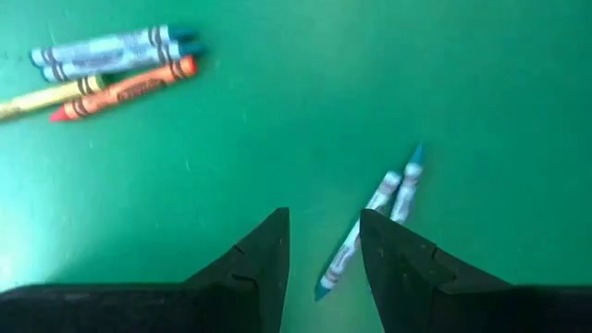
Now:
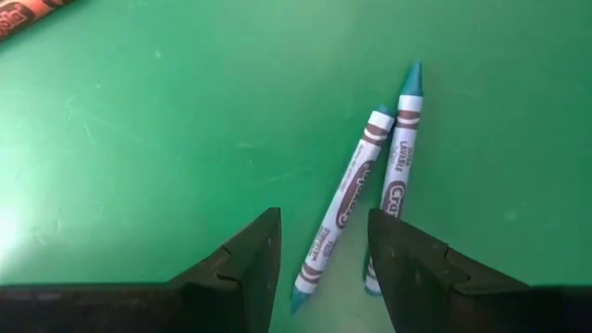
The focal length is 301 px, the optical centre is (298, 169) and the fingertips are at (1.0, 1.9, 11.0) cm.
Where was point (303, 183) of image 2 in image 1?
[333, 214]
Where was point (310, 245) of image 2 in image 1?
[334, 256]
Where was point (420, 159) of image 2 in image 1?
[416, 210]
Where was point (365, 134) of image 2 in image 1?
[380, 188]
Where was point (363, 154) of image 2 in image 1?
[377, 200]
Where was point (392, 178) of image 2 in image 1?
[395, 218]
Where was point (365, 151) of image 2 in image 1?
[379, 199]
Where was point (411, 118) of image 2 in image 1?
[413, 180]
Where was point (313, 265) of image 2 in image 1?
[335, 269]
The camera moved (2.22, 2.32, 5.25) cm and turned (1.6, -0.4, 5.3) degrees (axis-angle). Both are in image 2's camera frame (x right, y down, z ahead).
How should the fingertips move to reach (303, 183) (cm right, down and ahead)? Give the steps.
Match in image 1: (333, 214)
Lens distortion: small
With the camera's turn undone = (333, 214) rotated by (-1.6, 0.4, -5.3) degrees = (340, 219)
Disparity in x = 340 - 303 = 37 px
Pixels from centre = 340 - 298 = 42 px
Depth = (focal length · move right - pixels from centre · move ahead) / disparity = (301 · 2.22 - 42 · 5.25) / 37 = (668.22 - 220.5) / 37 = 447.72 / 37 = 12.1 cm
Right of the camera = (x - centre x) · depth / focal length = (303 - 298) · 12.1 / 301 = 0.2 cm
Down from the camera = (y - centre y) · depth / focal length = (183 - 169) · 12.1 / 301 = 0.6 cm
From the fingertips = (right, down, depth) - fingertips = (0.2, 0.6, 12.1) - (1.0, 1.9, 11.0) = (-0.8, -1.3, 1.1) cm
Would the fingertips close on that exact spot? no
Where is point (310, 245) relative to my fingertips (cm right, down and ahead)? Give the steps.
Match in image 1: (334, 256)
Lens distortion: small
With the camera's turn undone = (334, 256) rotated by (-1.6, 0.4, -5.3) degrees = (345, 261)
Disparity in x = 345 - 310 = 35 px
Pixels from centre = 345 - 298 = 47 px
Depth = (focal length · move right - pixels from centre · move ahead) / disparity = (301 · 2.22 - 47 · 5.25) / 35 = (668.22 - 246.75) / 35 = 421.47 / 35 = 12.0 cm
Right of the camera = (x - centre x) · depth / focal length = (310 - 298) · 12.0 / 301 = 0.5 cm
Down from the camera = (y - centre y) · depth / focal length = (245 - 169) · 12.0 / 301 = 3.0 cm
From the fingertips = (right, down, depth) - fingertips = (0.5, 3.0, 12.0) - (1.0, 1.9, 11.0) = (-0.5, 1.1, 1.0) cm
Would the fingertips close on that exact spot? maybe
